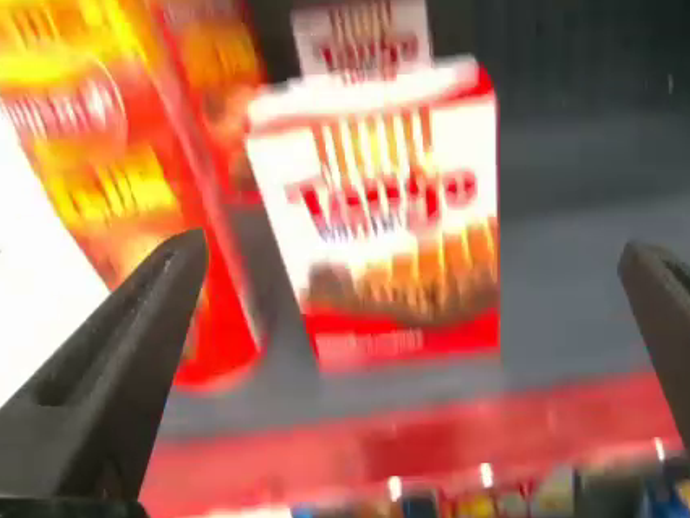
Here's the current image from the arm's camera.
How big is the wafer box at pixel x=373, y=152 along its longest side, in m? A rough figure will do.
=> 0.14
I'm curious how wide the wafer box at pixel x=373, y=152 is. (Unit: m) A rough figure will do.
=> 0.10
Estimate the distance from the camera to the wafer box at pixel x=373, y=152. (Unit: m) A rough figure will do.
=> 0.21
